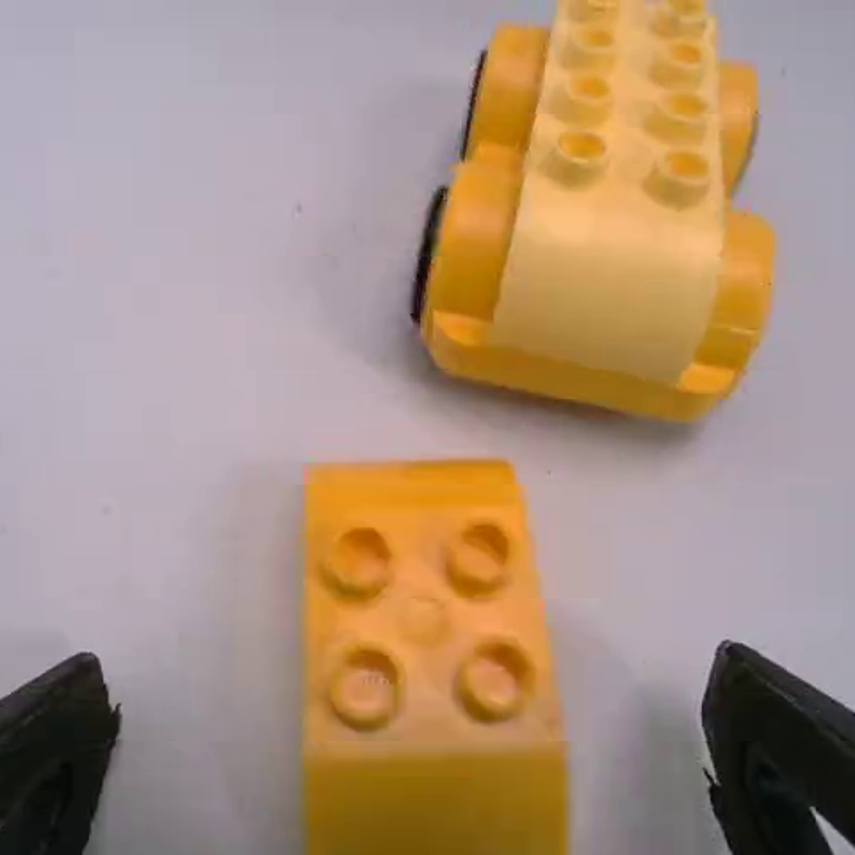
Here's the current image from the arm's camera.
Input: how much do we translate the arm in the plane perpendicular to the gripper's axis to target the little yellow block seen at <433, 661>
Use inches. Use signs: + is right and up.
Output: [+0.1, +0.4]
